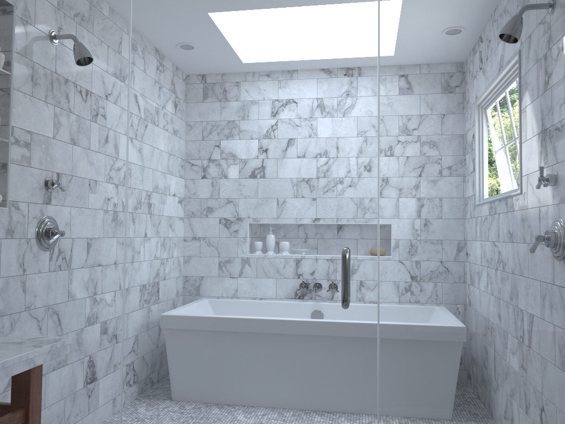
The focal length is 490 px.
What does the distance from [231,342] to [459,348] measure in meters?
2.12

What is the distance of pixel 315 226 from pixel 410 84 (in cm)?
229

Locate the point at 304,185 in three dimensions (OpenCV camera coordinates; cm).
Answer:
(27, -32, 596)

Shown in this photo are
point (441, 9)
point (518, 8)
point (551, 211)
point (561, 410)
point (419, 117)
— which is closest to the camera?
point (561, 410)

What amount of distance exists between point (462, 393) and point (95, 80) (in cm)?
511

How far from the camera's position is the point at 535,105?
4.88 metres

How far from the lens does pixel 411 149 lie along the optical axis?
608 cm

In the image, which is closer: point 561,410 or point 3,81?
point 561,410

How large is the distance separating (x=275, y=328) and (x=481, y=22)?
441 cm

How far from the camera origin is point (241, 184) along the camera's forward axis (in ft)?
19.8

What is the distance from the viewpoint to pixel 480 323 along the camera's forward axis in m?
4.95

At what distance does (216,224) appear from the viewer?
5.86m

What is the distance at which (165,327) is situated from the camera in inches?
185

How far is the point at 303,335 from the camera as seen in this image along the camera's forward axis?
14.8 ft

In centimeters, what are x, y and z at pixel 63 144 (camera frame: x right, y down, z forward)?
(-222, -69, 497)

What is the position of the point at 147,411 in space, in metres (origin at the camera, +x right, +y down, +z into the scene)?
(-1.19, 1.76, 4.31)

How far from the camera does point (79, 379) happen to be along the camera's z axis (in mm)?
4157

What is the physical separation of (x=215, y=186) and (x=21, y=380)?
4732 millimetres

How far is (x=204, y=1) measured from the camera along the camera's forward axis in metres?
5.82

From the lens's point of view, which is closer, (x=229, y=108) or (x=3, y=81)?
(x=3, y=81)

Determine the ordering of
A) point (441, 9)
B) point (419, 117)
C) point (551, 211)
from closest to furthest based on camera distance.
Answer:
point (551, 211)
point (441, 9)
point (419, 117)

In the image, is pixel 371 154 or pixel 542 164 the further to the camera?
pixel 371 154

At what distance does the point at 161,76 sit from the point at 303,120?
189 centimetres
